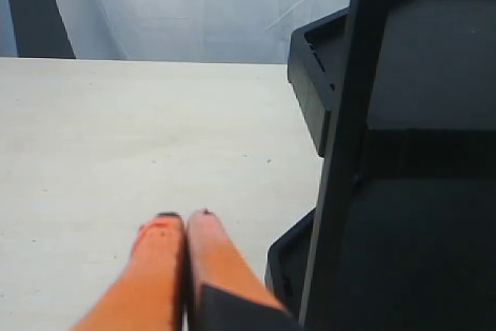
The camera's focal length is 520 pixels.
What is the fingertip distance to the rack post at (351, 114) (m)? Around 0.097 meters.
